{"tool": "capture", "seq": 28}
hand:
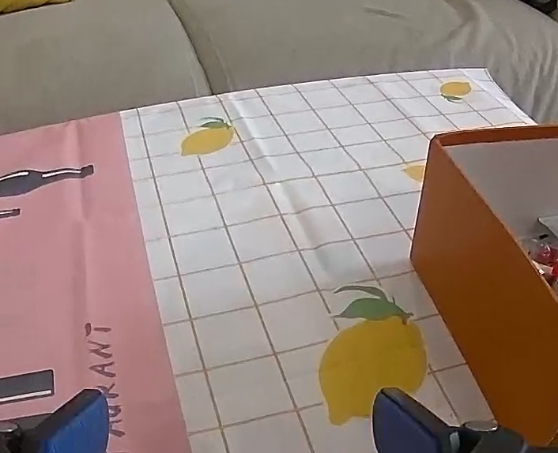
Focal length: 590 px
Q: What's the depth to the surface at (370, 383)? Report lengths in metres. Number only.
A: 0.374
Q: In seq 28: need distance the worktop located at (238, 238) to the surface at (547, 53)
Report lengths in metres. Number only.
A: 0.700
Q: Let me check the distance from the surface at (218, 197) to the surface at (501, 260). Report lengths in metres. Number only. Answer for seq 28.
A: 0.277
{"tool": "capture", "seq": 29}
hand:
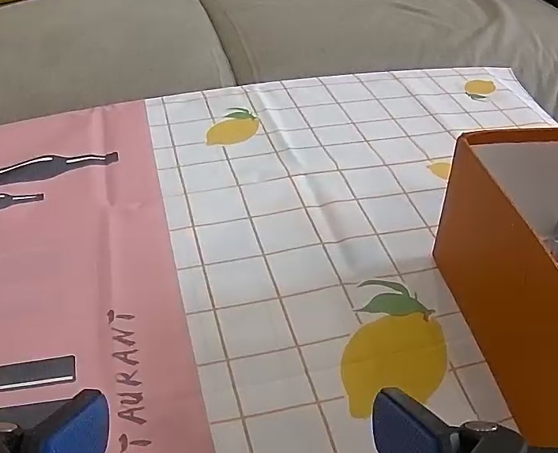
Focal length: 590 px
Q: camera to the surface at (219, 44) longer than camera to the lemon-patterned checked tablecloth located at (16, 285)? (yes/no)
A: Yes
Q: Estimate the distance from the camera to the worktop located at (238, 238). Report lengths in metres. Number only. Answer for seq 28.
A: 0.487
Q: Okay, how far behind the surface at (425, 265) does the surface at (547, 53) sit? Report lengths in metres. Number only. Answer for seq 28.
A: 0.453
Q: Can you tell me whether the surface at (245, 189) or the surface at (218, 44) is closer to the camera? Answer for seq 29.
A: surface at (245, 189)
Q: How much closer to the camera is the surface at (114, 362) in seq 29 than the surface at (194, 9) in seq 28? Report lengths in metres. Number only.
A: 0.563
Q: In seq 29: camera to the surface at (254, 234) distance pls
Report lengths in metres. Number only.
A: 0.486
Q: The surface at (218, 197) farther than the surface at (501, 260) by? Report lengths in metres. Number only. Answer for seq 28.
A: 0.202
